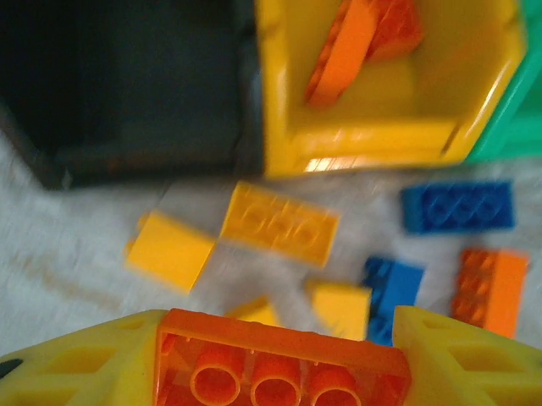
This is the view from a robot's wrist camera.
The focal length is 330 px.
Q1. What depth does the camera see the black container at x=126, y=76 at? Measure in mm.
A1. 211 mm

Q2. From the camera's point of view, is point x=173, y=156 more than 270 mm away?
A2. no

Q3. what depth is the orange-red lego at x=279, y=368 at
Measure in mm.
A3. 80 mm

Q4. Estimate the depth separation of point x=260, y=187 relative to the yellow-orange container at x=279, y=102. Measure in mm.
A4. 63 mm

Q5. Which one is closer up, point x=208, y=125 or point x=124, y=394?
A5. point x=124, y=394

